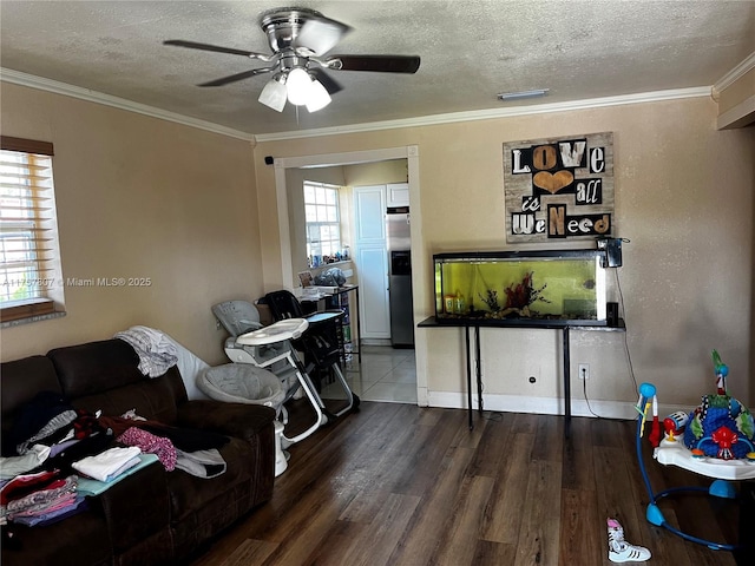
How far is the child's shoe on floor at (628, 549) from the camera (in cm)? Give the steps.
Opposite edges: (615, 518), (615, 563)
Actual size ≈ 19.7 cm
Size in the image = 563 − 518 = 45 px
Focal length ≈ 530 px
Depth = focal length × actual size ÷ size in the image = 530 × 19.7 ÷ 45 = 232.0 cm
